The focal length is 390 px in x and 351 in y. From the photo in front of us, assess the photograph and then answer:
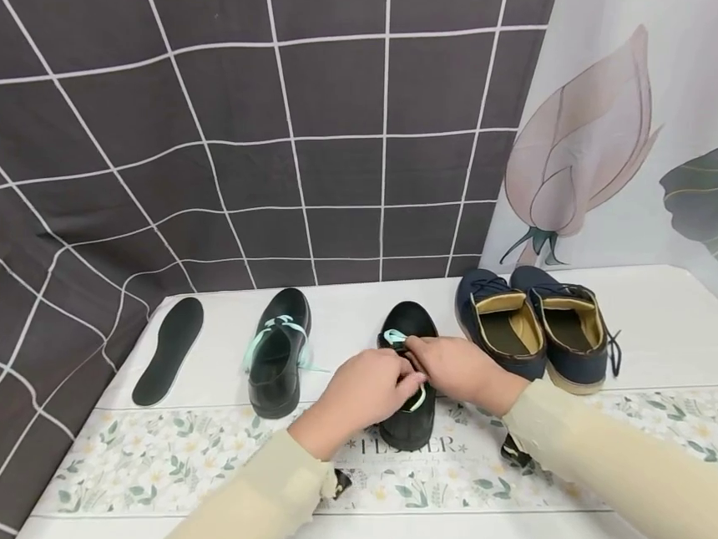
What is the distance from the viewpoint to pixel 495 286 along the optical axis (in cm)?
66.2

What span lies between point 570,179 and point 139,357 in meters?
0.757

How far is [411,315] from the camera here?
650mm

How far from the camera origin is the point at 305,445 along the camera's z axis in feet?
1.238

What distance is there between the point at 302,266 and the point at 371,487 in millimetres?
422

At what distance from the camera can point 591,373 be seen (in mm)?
528

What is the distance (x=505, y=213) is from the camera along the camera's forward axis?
0.654 meters

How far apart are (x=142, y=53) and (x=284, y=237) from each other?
0.345 metres

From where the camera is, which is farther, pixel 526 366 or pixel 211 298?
pixel 211 298

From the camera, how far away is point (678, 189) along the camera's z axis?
621 mm

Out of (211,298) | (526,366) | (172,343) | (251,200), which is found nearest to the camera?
(526,366)

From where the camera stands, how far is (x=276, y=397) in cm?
54.7

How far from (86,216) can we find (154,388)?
0.307 metres

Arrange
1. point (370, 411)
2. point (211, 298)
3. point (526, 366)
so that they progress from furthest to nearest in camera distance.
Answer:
point (211, 298)
point (526, 366)
point (370, 411)

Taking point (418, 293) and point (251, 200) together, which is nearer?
point (251, 200)

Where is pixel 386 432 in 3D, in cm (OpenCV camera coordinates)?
(3.6, 23.8, 51.3)

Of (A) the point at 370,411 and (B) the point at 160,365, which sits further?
(B) the point at 160,365

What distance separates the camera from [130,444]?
1.775 ft

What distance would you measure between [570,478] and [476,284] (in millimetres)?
343

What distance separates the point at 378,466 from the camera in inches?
19.67

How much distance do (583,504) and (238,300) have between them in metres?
0.614

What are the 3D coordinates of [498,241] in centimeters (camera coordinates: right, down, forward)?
(24.4, -5.3, 69.5)

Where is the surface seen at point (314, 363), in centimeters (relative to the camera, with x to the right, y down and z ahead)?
(-7.2, 17.1, 63.3)
